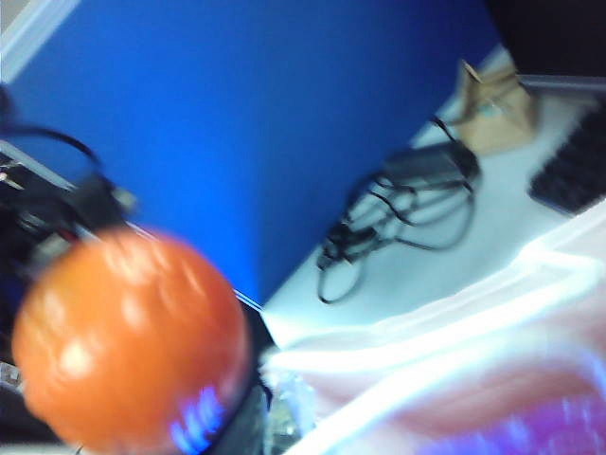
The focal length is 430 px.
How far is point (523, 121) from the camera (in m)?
0.519
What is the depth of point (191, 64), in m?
0.505
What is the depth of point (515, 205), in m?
0.497
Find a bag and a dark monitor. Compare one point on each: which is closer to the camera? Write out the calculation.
Bag: at (497, 120), depth ≈ 54.2 cm
Dark monitor: at (554, 38), depth ≈ 32.3 cm
Comparison: 32.3 < 54.2
Closer: dark monitor
